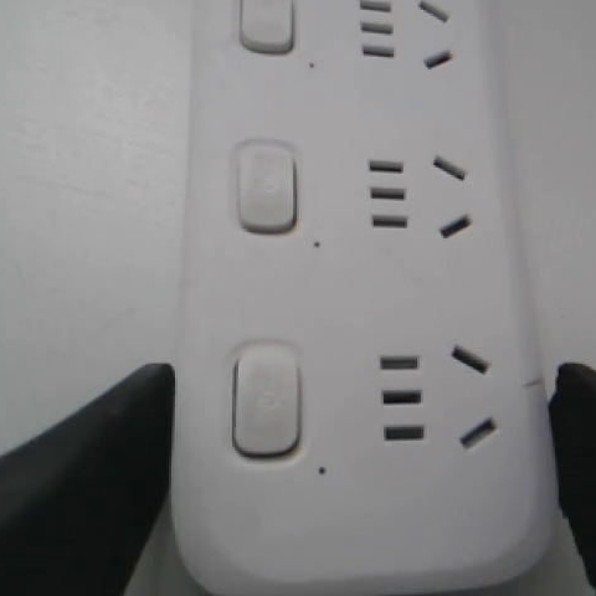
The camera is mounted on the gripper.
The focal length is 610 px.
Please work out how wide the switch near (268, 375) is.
11 mm
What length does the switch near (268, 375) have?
19 mm
